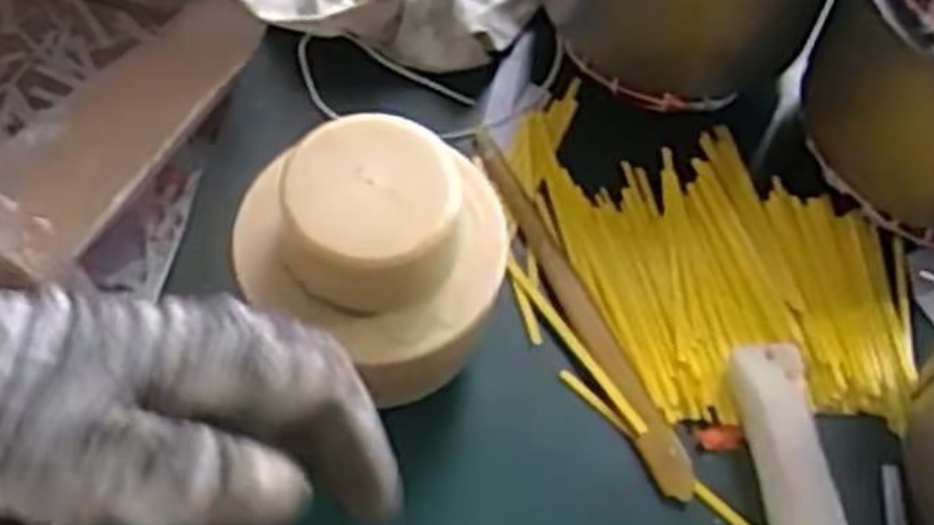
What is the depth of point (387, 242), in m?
0.425
